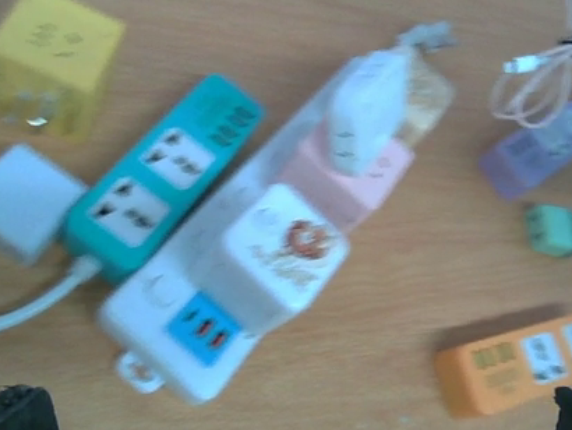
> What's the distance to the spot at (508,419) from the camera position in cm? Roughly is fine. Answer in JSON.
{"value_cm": 40}
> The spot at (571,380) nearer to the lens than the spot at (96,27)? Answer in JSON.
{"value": false}
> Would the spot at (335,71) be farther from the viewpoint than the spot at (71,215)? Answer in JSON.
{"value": true}
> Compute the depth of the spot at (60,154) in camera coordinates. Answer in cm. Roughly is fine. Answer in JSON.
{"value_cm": 35}
